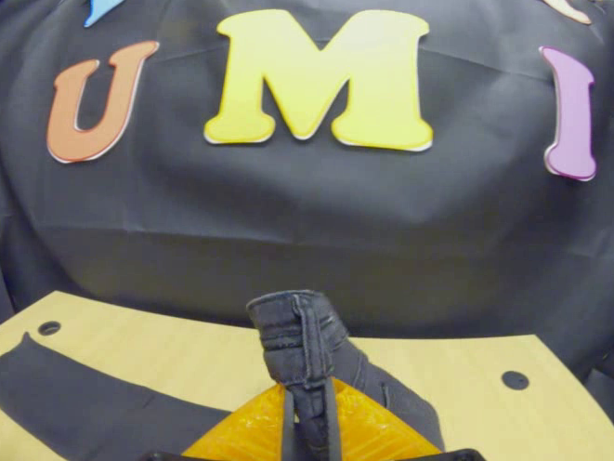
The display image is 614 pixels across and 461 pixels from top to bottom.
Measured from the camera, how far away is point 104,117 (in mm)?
458

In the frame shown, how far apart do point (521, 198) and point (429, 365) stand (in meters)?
0.368

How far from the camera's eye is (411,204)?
44.0cm

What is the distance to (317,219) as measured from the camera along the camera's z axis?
46.6 centimetres

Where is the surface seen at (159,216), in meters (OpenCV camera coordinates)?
(-0.270, -0.035, 0.499)

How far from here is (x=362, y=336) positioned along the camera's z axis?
0.547 metres

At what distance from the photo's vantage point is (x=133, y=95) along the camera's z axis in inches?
17.74

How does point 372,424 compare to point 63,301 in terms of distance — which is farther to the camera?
point 63,301

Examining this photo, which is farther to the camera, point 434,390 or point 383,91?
point 383,91

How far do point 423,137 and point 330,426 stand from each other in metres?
0.440

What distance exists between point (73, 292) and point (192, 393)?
48.6 cm

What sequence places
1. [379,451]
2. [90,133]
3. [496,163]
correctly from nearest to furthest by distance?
[379,451]
[496,163]
[90,133]

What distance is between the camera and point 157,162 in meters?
0.480

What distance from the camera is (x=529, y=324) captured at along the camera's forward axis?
20.03 inches

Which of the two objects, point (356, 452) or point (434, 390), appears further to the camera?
point (434, 390)

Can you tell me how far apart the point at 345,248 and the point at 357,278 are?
0.068 metres

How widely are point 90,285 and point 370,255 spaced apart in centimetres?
61.5

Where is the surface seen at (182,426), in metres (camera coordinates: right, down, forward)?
(-0.153, 0.262, 0.262)

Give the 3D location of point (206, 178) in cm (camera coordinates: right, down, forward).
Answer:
(-16.7, -10.1, 47.4)

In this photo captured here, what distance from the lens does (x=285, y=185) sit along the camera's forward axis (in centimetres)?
45.8

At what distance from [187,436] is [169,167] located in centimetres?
47.1

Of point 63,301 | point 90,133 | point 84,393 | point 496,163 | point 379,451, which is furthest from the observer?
point 63,301

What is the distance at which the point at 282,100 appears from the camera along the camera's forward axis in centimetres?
42.7
